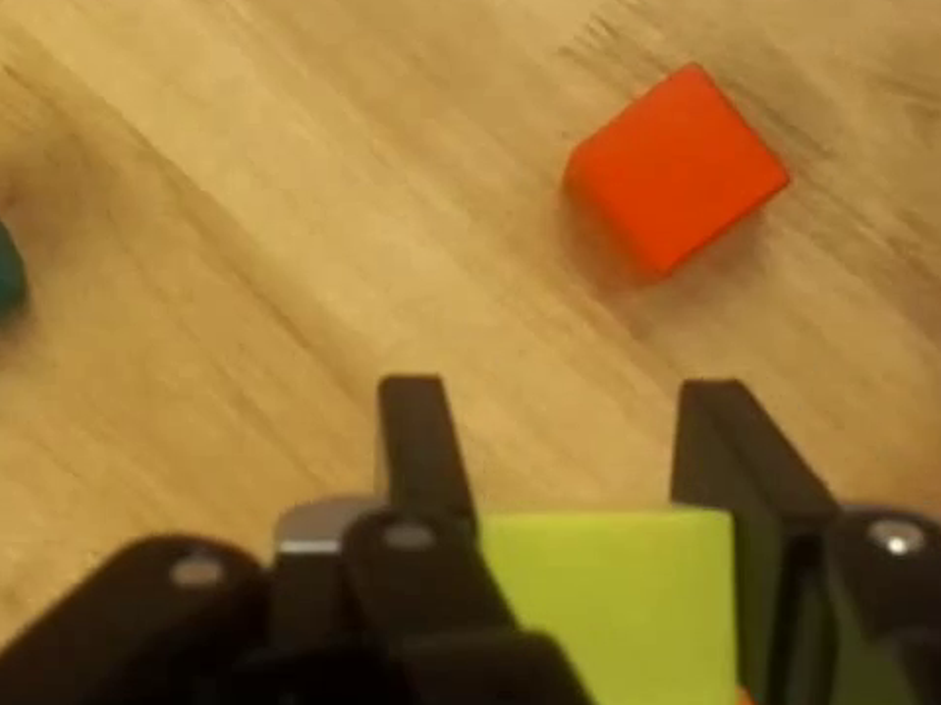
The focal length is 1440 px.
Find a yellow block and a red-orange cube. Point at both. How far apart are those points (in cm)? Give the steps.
Yellow block: at (613, 615), depth: about 14.4 cm
Red-orange cube: at (674, 175), depth: about 29.7 cm
Difference in the image plane: about 7.4 cm
Depth difference = 29.7 - 14.4 = 15.3 cm
Straight-line distance = sqrt(difference in the image plane^2 + depth difference^2) = sqrt(7.4^2 + 15.3^2) = 17.0 cm
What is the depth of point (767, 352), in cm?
32.0
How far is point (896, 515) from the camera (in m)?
0.130
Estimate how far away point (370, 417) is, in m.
0.330
